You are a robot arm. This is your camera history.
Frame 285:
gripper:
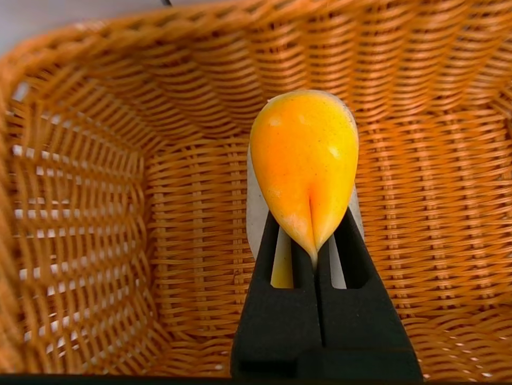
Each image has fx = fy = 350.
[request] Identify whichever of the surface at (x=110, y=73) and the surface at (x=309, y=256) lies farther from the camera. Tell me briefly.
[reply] It's the surface at (x=110, y=73).
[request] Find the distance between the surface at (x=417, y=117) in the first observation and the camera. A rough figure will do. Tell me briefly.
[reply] 21 cm.
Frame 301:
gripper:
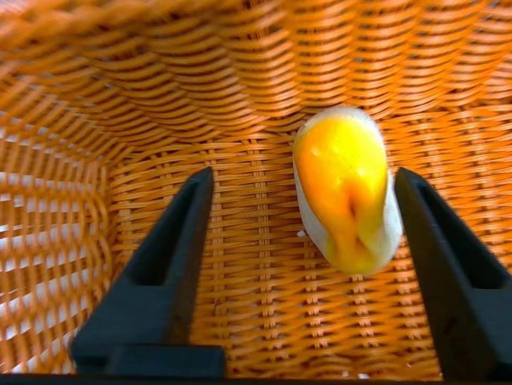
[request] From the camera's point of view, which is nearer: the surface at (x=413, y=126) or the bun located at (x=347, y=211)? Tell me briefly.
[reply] The closer one is the bun located at (x=347, y=211).
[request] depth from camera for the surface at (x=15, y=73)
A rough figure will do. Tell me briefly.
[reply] Depth: 13 cm.
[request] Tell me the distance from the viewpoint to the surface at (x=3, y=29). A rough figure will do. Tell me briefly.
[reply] Maybe 11 cm.
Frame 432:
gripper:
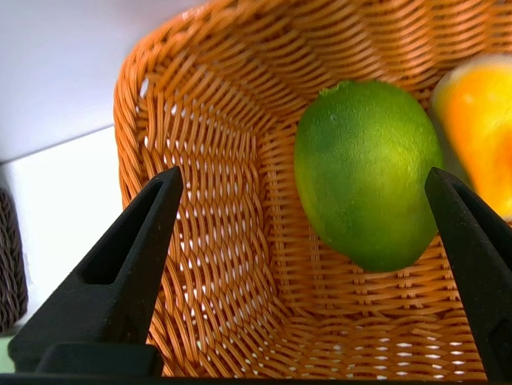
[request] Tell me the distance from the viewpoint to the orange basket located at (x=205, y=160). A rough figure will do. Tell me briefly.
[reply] I'd say 19 cm.
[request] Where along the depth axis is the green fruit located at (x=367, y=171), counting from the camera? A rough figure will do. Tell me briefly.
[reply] Maybe 14 cm.
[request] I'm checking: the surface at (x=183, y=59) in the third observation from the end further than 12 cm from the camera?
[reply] yes
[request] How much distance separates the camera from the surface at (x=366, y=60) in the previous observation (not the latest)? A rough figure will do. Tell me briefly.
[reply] Somewhere near 14 cm.
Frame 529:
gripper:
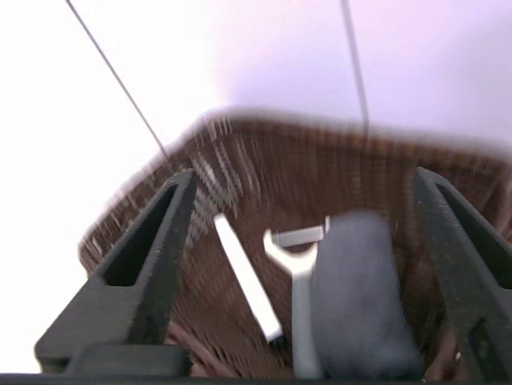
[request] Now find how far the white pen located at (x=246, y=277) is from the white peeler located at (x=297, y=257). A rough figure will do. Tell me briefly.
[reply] ~6 cm
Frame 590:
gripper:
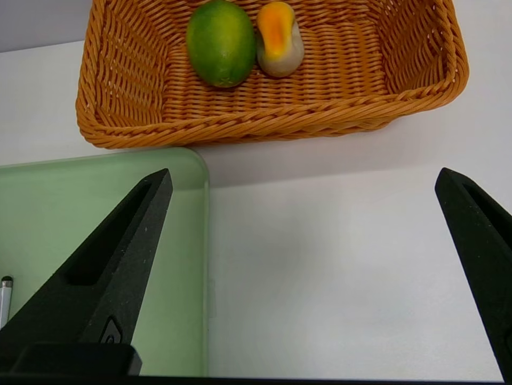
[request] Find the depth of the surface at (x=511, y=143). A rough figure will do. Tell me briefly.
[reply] Around 32 cm.
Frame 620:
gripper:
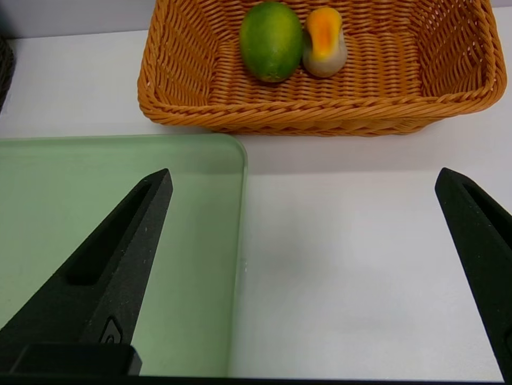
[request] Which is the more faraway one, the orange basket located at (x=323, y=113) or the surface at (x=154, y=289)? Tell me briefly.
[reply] That's the surface at (x=154, y=289).
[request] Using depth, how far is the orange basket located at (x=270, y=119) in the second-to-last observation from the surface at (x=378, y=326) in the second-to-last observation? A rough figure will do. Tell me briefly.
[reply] Just about 18 cm.
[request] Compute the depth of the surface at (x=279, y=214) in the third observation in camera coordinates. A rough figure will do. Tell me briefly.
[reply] About 22 cm from the camera.
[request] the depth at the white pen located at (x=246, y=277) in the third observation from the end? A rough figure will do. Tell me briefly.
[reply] Maybe 36 cm.
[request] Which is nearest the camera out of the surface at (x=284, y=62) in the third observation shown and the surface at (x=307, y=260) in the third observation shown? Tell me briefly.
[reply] The surface at (x=284, y=62) in the third observation shown is in front.
